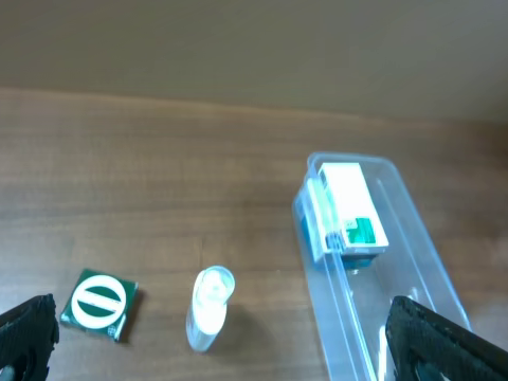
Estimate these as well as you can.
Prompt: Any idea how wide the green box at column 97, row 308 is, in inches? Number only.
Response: 2.5

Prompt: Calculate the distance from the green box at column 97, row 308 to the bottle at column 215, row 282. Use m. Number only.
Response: 0.157

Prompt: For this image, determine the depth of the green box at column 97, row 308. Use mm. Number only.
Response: 368

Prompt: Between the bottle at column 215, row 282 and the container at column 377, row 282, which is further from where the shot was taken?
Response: container

